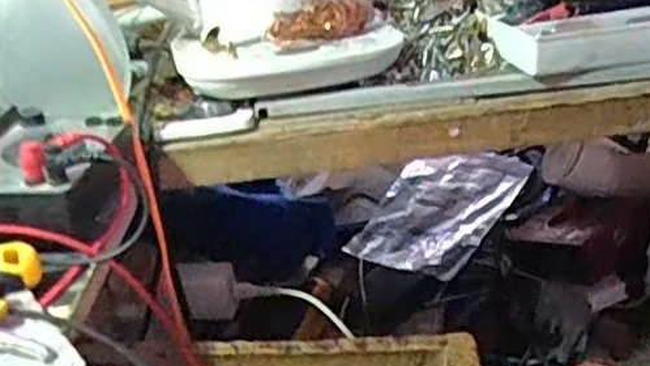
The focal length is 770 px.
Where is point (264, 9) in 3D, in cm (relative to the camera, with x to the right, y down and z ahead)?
(-4.5, -12.8, 57.2)

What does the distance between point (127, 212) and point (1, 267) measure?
9.4 centimetres

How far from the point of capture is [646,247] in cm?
82.2

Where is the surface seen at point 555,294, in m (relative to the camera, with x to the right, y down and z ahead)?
(0.239, 0.116, 0.793)

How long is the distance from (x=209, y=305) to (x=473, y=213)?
39.3cm

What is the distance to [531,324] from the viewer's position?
79.4 centimetres

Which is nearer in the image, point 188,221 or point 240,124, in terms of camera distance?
point 240,124

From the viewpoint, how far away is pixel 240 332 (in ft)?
2.836

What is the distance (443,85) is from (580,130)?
98 mm

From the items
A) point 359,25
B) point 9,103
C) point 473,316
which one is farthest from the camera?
point 473,316

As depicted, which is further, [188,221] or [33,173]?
[188,221]

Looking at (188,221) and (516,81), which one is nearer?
(516,81)

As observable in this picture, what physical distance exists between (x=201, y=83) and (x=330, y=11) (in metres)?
0.107

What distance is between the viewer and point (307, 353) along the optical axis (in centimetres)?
46.5

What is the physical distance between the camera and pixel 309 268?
0.872m

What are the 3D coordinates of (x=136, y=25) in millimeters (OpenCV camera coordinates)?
(-161, -134, 661)

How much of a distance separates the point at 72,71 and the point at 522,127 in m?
0.312

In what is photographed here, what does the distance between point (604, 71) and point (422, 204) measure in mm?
389

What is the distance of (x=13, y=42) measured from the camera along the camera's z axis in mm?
514

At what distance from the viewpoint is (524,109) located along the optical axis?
51.8 cm

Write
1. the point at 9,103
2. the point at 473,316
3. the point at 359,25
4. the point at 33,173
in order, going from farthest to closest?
the point at 473,316, the point at 359,25, the point at 9,103, the point at 33,173

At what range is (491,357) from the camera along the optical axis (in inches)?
31.41

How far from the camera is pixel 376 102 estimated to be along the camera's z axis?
0.532m
